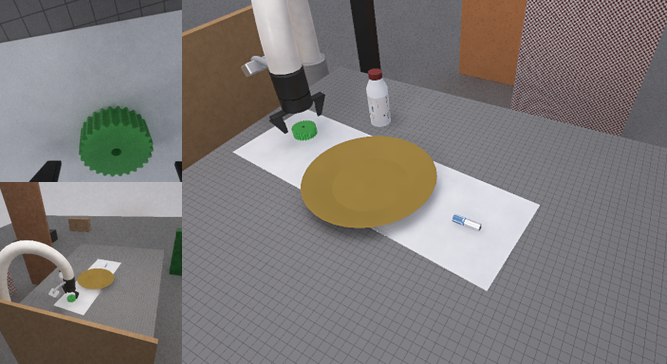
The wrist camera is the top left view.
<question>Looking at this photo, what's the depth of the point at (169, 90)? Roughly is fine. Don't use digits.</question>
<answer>five inches</answer>
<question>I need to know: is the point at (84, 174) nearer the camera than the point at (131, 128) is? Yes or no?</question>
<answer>no</answer>
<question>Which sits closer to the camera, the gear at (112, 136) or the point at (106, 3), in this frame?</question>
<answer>the point at (106, 3)</answer>
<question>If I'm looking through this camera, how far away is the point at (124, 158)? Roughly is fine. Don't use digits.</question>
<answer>six inches</answer>
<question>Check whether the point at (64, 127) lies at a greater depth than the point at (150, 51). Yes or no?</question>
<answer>yes</answer>
